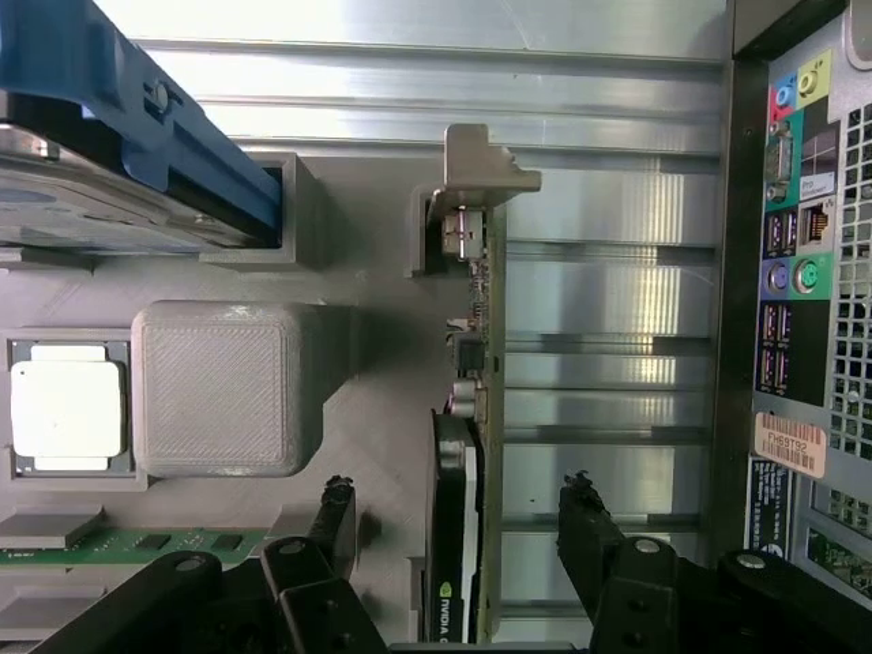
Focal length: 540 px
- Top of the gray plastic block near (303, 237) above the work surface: 41 mm.
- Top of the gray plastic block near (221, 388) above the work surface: 142 mm.
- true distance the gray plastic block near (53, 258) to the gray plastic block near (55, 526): 104 mm.
